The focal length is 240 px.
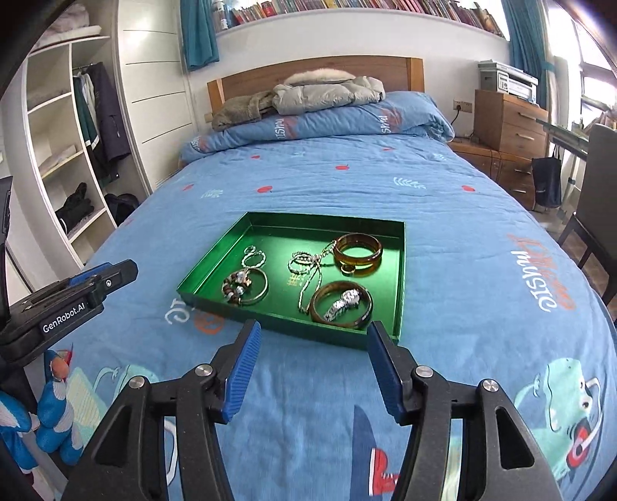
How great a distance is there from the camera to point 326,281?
1.083ft

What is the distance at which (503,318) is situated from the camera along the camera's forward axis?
0.775ft

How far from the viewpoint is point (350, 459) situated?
15.7cm

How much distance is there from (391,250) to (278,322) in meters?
0.214

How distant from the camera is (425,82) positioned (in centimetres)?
120.4

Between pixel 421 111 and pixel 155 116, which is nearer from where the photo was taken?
pixel 421 111

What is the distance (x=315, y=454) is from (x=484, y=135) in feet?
6.467

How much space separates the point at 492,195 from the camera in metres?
0.508

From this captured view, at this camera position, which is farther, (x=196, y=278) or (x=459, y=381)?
(x=196, y=278)

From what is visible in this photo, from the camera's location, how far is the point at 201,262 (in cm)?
34.8

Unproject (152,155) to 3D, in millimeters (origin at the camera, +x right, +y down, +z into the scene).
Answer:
(-1059, -707, 1180)

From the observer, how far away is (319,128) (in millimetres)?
1081

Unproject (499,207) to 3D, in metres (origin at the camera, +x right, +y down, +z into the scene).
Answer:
(0.466, -0.139, 0.453)

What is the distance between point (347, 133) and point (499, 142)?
1068 mm

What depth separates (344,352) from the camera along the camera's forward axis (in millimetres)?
245

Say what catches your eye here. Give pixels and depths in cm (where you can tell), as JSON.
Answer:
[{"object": "green tray", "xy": [400, 278]}, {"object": "bed", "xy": [482, 231], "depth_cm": 38.5}, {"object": "silver watch", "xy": [341, 301], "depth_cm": 28.5}, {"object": "amber bangle", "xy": [357, 249]}, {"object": "hoop", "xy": [242, 286]}, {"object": "silver chain necklace", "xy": [309, 270]}]

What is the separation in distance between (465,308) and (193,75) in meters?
2.212

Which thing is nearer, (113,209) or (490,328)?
(490,328)
